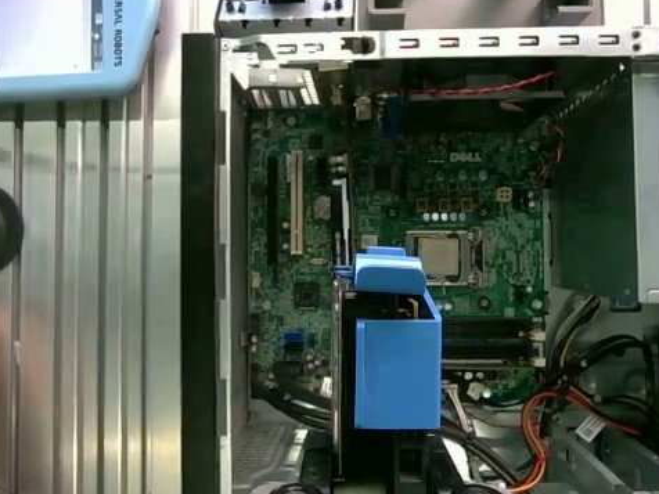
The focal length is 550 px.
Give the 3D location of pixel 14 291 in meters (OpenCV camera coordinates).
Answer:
(-0.282, 0.040, 0.496)

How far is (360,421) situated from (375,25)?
0.399m

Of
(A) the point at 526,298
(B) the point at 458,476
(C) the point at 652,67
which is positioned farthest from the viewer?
(A) the point at 526,298

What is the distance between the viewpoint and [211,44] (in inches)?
12.17

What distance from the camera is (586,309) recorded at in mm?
428

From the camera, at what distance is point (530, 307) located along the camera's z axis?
445mm

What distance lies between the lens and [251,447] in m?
0.403

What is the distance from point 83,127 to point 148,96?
0.215 ft

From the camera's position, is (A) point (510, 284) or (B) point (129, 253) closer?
(A) point (510, 284)

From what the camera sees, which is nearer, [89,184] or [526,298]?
[526,298]

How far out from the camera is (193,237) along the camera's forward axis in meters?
0.306

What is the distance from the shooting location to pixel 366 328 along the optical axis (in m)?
0.120

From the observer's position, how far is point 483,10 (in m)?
0.462

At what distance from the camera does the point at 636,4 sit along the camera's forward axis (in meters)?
0.461

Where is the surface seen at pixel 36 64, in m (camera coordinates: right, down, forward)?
(-0.247, -0.155, 0.463)

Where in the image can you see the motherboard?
(359, 173)

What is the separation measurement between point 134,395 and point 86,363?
0.052 meters

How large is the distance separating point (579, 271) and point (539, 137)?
4.76 inches
